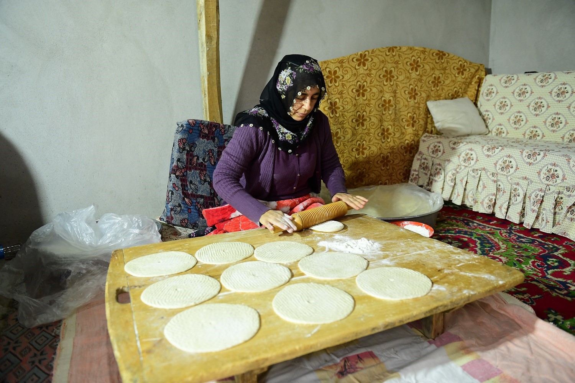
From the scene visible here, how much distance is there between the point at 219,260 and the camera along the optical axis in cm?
120

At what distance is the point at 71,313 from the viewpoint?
5.04ft

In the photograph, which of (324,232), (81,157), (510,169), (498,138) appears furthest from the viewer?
(498,138)

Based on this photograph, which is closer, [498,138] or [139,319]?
[139,319]

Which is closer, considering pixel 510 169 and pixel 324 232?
pixel 324 232

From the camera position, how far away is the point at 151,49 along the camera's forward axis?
2.20 metres

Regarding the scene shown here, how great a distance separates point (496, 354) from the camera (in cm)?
123

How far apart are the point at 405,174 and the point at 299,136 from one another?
1853 millimetres

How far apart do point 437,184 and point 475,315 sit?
1.80m

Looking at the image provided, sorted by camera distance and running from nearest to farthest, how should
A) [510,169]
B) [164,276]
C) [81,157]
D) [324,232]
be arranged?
[164,276]
[324,232]
[81,157]
[510,169]

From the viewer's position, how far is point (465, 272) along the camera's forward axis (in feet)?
3.62

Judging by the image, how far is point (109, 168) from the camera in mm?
2248

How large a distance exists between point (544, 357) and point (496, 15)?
3339 mm

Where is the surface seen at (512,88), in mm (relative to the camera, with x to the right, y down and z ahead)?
(1930, -882, 3111)

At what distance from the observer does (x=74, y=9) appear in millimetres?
1983

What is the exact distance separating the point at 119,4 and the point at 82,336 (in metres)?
1.77

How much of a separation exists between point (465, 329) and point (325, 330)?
80 cm

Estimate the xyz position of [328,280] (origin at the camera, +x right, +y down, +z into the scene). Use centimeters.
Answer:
(12, 27, 108)

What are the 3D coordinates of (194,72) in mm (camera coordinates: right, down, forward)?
(-597, -770, 2340)

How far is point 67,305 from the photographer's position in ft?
5.07

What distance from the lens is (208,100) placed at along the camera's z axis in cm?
228

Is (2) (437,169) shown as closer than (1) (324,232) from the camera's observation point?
No

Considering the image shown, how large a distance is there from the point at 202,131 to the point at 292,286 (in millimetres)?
1297
